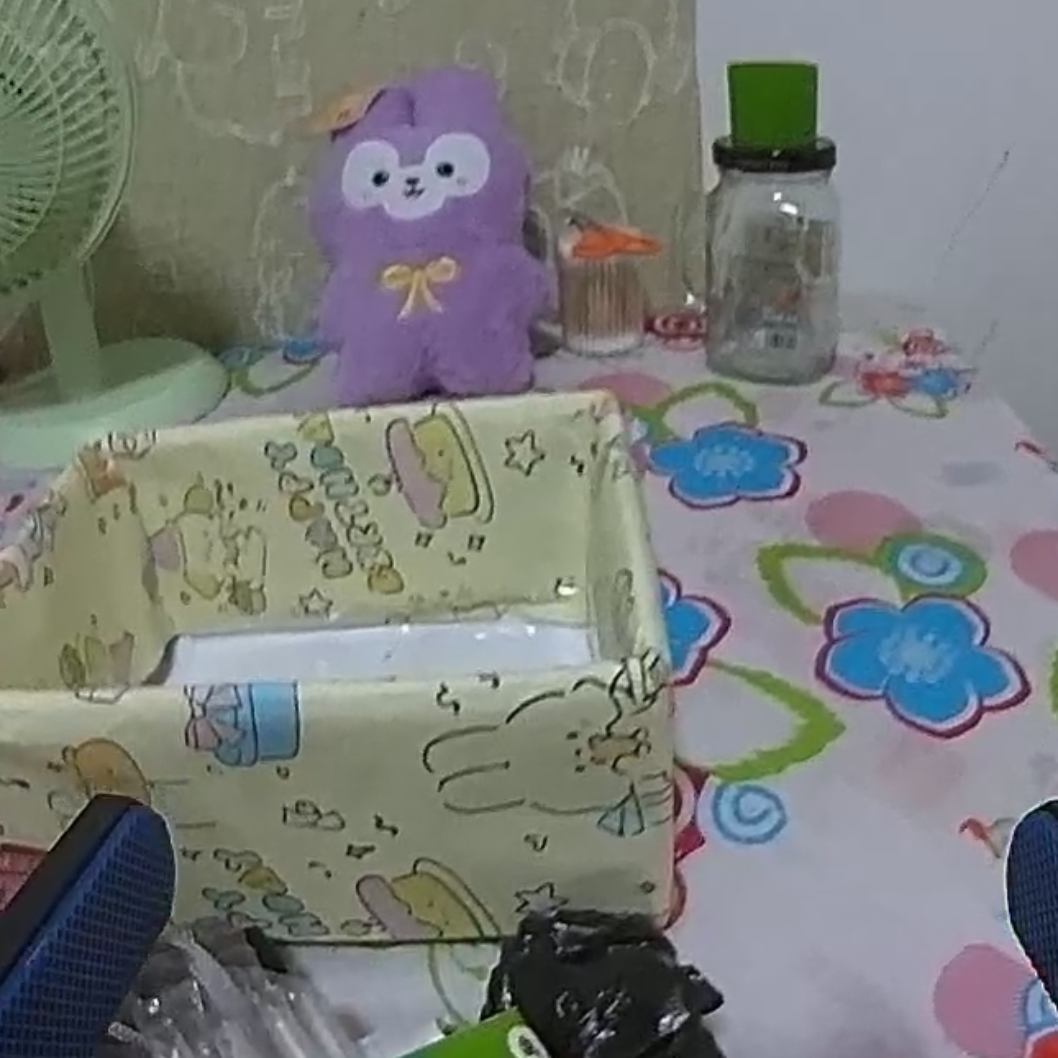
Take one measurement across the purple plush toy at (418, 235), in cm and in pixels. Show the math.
Real span ~ 12.2 cm
Opposite edges: (322, 244), (523, 226)
Span in pixels = sqrt((523 - 322)**2 + (244 - 226)**2) = 202 px
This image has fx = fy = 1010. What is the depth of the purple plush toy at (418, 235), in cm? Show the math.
Depth = focal length * real span / span in pixels = 1010 * 12.2 / 202 = 61.0 cm
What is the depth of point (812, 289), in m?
0.56
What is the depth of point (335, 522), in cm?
35.4
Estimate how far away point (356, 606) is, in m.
0.37
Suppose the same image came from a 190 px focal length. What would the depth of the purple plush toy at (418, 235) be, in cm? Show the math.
Depth = focal length * real span / span in pixels = 190 * 12.2 / 202 = 11.5 cm
